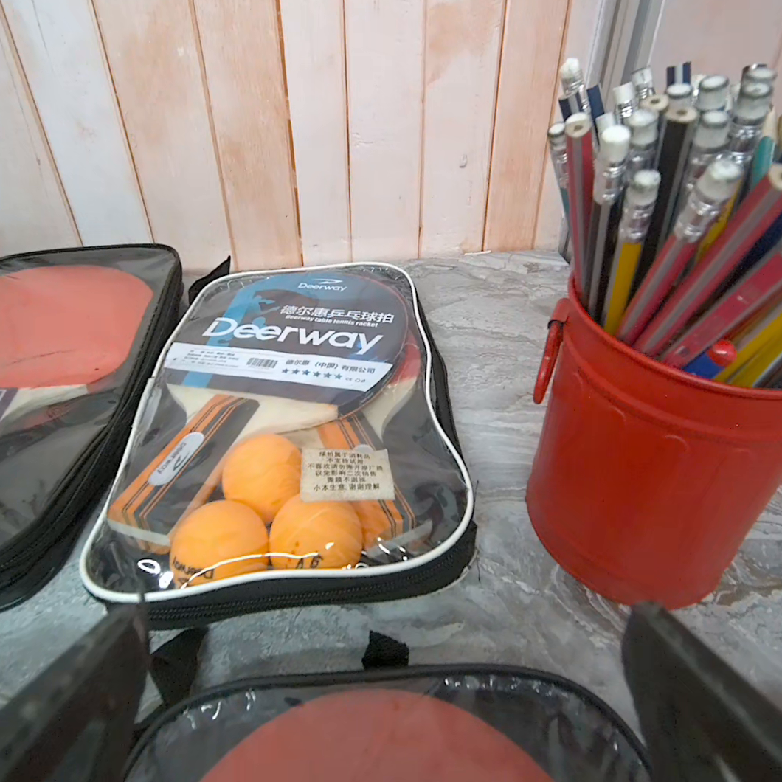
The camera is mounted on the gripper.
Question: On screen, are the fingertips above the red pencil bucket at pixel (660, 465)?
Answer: No.

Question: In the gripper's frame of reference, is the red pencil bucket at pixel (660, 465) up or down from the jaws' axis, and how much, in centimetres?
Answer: Move 2.2 centimetres down.

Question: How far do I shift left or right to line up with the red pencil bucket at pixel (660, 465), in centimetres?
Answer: 9.2 centimetres right, approximately.

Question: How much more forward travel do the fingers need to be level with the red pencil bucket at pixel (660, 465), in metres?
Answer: That'd be 0.076 metres.

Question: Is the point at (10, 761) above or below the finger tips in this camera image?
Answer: The point at (10, 761) appears below the finger tips in the camera image.

